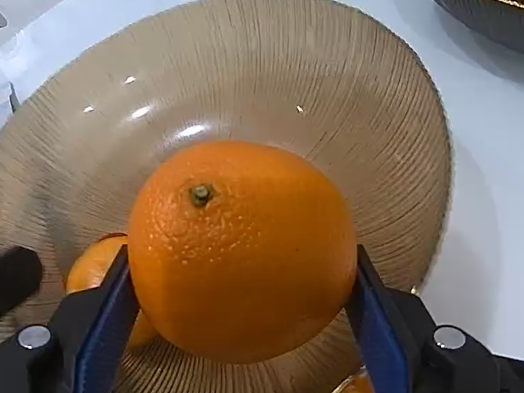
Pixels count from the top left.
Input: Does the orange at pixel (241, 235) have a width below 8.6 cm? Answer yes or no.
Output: Yes.
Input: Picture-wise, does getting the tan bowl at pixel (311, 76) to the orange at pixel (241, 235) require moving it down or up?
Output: Down.
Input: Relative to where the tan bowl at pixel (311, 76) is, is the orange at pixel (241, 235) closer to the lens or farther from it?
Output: Closer.
